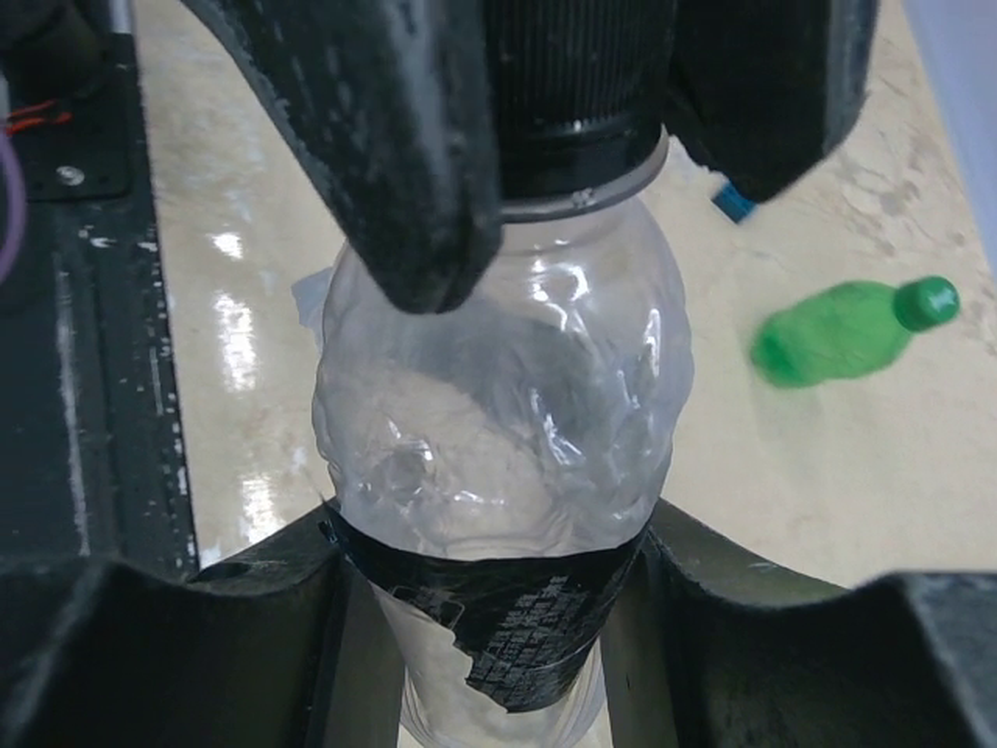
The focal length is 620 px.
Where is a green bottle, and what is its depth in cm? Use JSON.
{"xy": [849, 331], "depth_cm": 39.3}
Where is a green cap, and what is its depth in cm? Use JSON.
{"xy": [926, 303], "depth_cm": 35.1}
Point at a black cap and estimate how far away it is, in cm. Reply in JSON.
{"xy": [577, 66], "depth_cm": 5.0}
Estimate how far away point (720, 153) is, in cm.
6.1
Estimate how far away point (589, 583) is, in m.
0.083
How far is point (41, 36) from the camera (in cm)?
38.5
